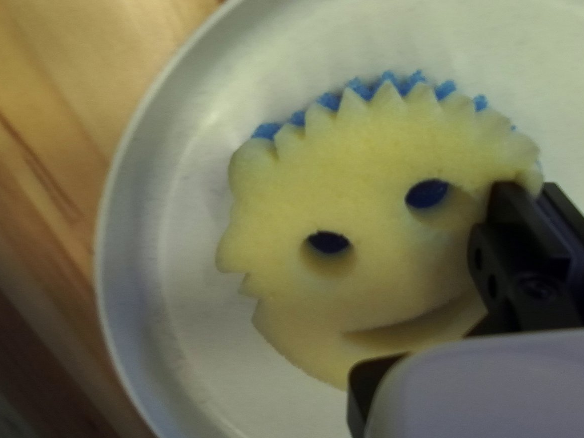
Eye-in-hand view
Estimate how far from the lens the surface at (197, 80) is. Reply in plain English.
The camera is separated from the surface at (197, 80) by 17.8 cm.
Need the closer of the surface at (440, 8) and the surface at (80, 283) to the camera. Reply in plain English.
Of the surface at (440, 8) and the surface at (80, 283), the shallower in depth is the surface at (440, 8).
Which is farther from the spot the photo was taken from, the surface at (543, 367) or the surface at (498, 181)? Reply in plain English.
Of the surface at (543, 367) and the surface at (498, 181), the one farther from the camera is the surface at (498, 181).
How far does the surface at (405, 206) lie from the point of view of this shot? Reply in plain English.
The picture puts the surface at (405, 206) at a depth of 15.5 cm.
